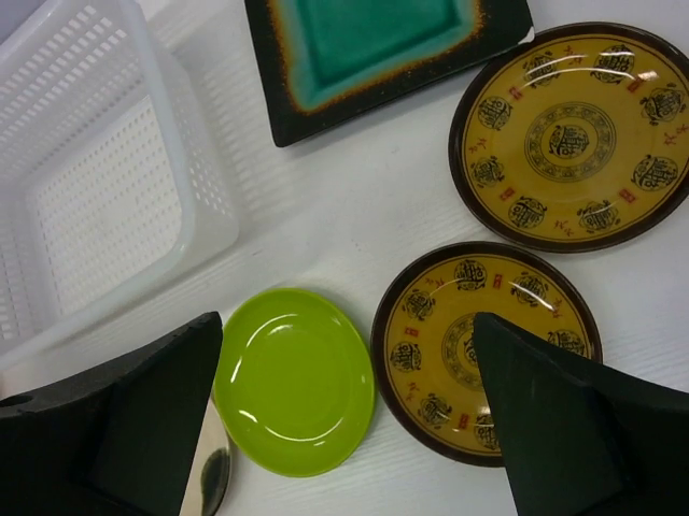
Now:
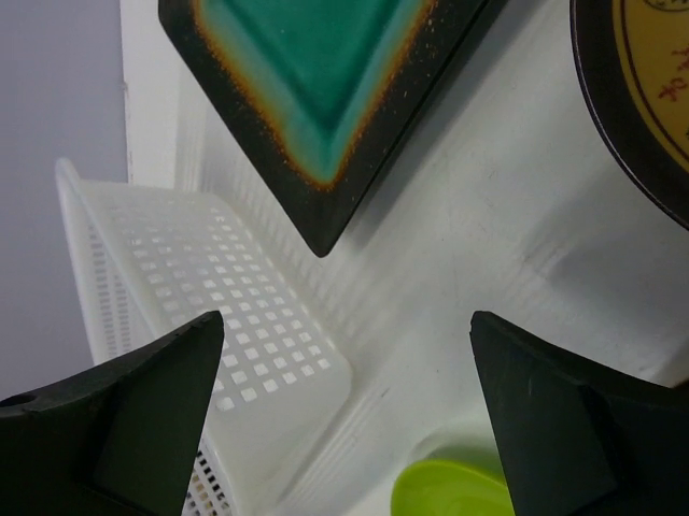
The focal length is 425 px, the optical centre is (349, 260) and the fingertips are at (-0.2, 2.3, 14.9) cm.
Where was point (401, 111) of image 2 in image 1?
[376, 98]
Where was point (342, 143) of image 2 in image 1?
[327, 96]
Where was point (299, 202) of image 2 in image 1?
[280, 110]
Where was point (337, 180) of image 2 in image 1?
[314, 112]
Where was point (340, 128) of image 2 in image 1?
[330, 88]
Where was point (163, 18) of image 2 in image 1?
out of view
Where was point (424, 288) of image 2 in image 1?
[326, 194]
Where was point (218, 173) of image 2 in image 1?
[194, 58]
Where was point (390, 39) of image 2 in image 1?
[384, 66]
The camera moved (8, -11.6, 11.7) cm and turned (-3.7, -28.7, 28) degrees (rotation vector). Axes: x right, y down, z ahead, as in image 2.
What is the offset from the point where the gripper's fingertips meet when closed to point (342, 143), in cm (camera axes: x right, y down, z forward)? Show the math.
Same point in image 1: (327, 96)
Lens distortion: small
Without the rotation = (327, 96) rotated by (3.7, 28.7, -28) degrees = (453, 32)
Disparity in x = 453 - 342 = 111 px
Pixels from centre = 453 - 349 = 104 px
Depth = (focal length · move right - pixels from centre · move ahead) / disparity = (425 · 8 - 104 · 11.7) / 111 = (3400 - 1216.8) / 111 = 2183.2 / 111 = 19.7 cm
Right of the camera = (x - centre x) · depth / focal length = (342 - 349) · 19.7 / 425 = -0.3 cm
Down from the camera = (y - centre y) · depth / focal length = (143 - 260) · 19.7 / 425 = -5.4 cm
Offset = (right, down, depth) - fingertips = (-0.3, -5.4, 19.7) - (-0.2, 2.3, 14.9) = (-0.1, -7.7, 4.8) cm
Between the fingers? no
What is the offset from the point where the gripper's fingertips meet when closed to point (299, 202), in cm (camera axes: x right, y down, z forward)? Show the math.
Same point in image 1: (280, 110)
Lens distortion: small
Without the rotation = (280, 110) rotated by (3.7, 28.7, -28) degrees = (418, 78)
Disparity in y = 78 - 202 = -124 px
Pixels from centre = 78 - 260 = -182 px
Depth = (focal length · move down - pixels from centre · move ahead) / disparity = (425 · (-11.6) - (-182) · 11.7) / (-124) = (-4930 - (-2129.4)) / (-124) = -2800.6 / (-124) = 22.6 cm
Right of the camera = (x - centre x) · depth / focal length = (299 - 349) · 22.6 / 425 = -2.7 cm
Down from the camera = (y - centre y) · depth / focal length = (202 - 260) · 22.6 / 425 = -3.1 cm
Offset = (right, down, depth) - fingertips = (-2.7, -3.1, 22.6) - (-0.2, 2.3, 14.9) = (-2.5, -5.4, 7.7) cm
Between the fingers? no
